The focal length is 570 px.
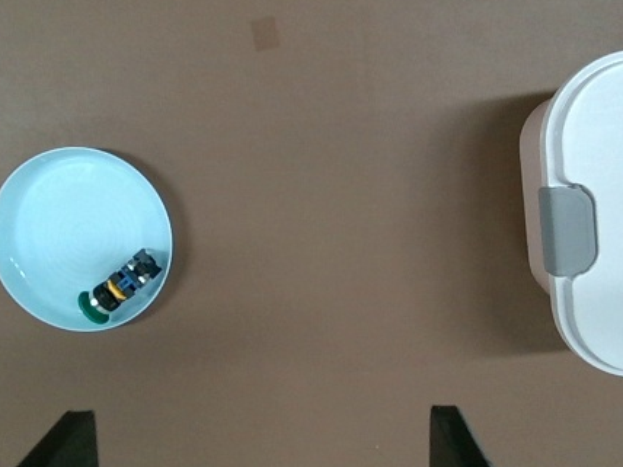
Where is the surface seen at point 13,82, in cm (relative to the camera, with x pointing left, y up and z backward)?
(29.6, 15.0, -54.6)

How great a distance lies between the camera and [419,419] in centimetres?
59.3

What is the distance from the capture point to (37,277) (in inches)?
22.68

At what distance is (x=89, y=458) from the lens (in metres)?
0.148

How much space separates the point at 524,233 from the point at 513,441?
21.8 cm

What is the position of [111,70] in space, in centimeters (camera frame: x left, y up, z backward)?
(19.6, 16.0, -54.1)

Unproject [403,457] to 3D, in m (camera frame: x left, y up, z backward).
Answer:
(-0.096, -0.234, -0.601)

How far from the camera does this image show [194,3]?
0.527 metres

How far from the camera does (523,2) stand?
20.36 inches

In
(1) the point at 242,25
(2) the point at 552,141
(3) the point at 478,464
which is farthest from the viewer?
(1) the point at 242,25

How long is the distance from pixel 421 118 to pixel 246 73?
174 mm

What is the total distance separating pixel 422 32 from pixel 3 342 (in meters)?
0.533

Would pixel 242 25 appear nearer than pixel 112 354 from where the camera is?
Yes

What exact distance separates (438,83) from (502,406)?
1.093ft

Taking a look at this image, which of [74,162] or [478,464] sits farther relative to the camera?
[74,162]

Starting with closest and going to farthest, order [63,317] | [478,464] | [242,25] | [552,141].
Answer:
[478,464], [552,141], [242,25], [63,317]

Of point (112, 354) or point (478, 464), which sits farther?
point (112, 354)

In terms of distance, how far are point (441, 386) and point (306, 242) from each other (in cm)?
20.3

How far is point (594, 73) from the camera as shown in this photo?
384mm

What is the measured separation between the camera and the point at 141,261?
0.544m

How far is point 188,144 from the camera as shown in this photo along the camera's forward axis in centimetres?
55.1

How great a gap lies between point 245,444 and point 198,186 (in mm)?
276

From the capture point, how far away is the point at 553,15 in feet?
1.701
